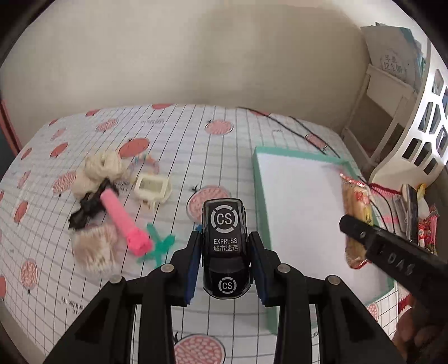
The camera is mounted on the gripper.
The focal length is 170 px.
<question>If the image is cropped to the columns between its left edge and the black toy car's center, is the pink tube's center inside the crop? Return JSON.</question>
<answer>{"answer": "yes"}</answer>
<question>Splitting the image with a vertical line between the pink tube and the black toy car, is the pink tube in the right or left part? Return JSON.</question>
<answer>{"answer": "left"}</answer>
